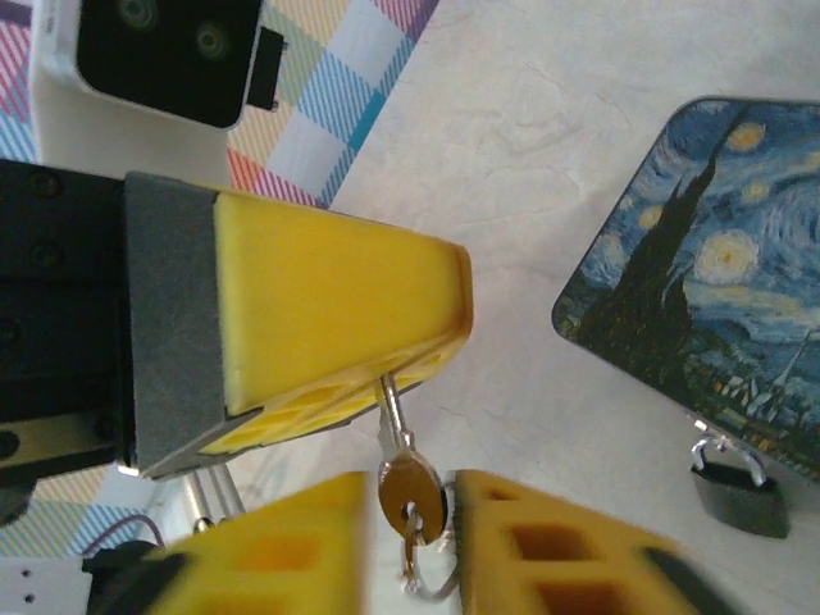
Does a move to the right take the gripper away from the padlock at <741, 499>? Write 1 for yes and 0 for no.
=> 0
Would a 1.5 inches advance of the gripper leave its fingertips short of the spot where they're even with the padlock at <741, 499>? Write 1 for yes and 0 for no.
=> 1
For the small key at <411, 486> to reach the padlock at <741, 499>, which depth direction relative to the camera is needed: farther or closer?
=> farther
In this image, would the padlock at <741, 499> be right or left of the small key at <411, 486>?
=> right
